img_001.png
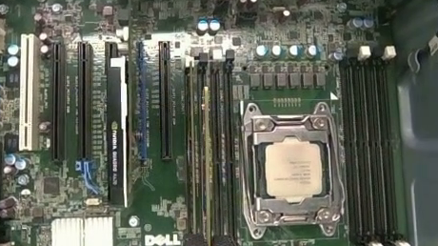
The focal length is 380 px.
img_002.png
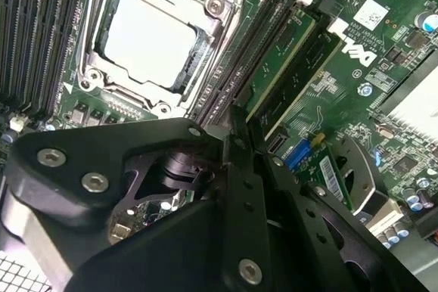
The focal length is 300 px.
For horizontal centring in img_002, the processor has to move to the right.
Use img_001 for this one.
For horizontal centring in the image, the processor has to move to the left.
